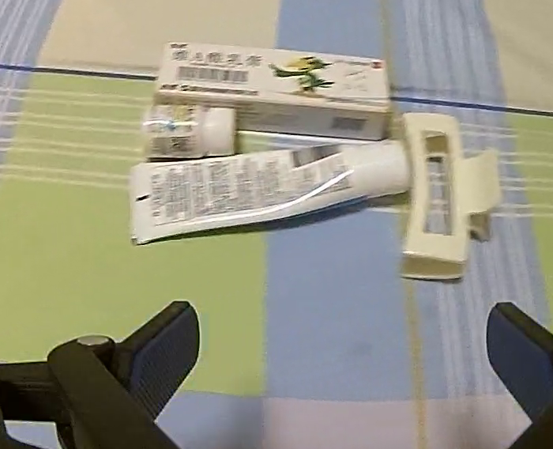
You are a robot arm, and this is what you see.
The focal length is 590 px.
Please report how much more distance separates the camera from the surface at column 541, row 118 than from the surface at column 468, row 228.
About 68 mm further away.
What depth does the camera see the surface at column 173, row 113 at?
Roughly 292 mm from the viewpoint.
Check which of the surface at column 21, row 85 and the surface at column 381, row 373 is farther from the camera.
It would be the surface at column 21, row 85.
